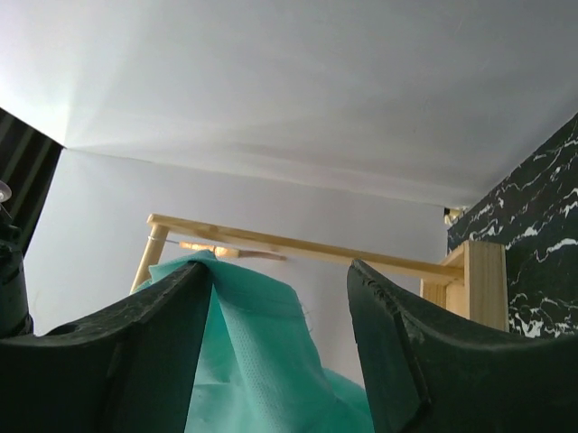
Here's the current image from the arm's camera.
<question>Which is further off, the surface at [470, 185] or the surface at [424, 350]?</question>
<answer>the surface at [470, 185]</answer>
<question>How far is the surface at [424, 350] from the surface at [170, 321]? Roughly is fine.</question>
<answer>0.06 metres</answer>
<question>Estimate the true distance between the surface at [151, 301] and the surface at [266, 272]. Roughly is fine.</question>
<answer>0.72 metres</answer>
<question>In three-dimensional space, how far apart are the surface at [443, 21] and the surface at [400, 317]? Roughly is fine.</question>
<answer>0.39 metres</answer>
<question>In this picture, how far from the camera is the surface at [443, 21]? Roughly is fine.</question>
<answer>0.36 metres</answer>
<question>Is the surface at [266, 272] more remote from the camera than the surface at [151, 301]?</question>
<answer>yes</answer>
